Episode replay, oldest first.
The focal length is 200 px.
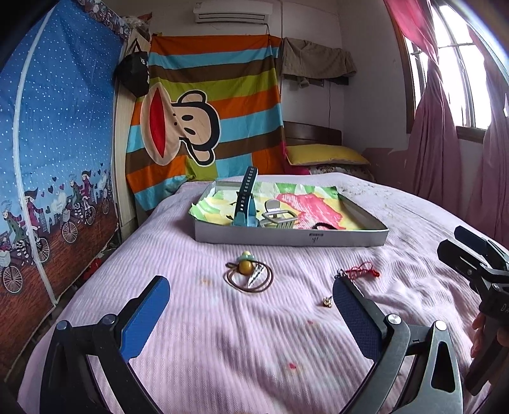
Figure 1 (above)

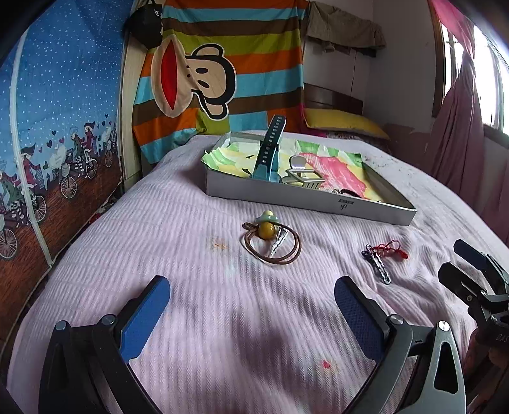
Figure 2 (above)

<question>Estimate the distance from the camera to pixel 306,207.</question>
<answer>Pixel 306,207 is at a depth of 24.9 cm.</answer>
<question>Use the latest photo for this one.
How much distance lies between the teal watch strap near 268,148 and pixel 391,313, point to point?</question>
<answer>A string stretched from the teal watch strap near 268,148 to pixel 391,313 would measure 22.8 cm.</answer>
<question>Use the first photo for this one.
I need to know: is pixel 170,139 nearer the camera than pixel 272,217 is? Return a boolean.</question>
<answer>False</answer>
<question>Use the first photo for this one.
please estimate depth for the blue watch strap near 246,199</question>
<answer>The z-distance from the camera to the blue watch strap near 246,199 is 28.9 cm.</answer>
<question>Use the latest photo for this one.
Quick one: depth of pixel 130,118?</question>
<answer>From the look of it, pixel 130,118 is 104.9 cm from the camera.</answer>
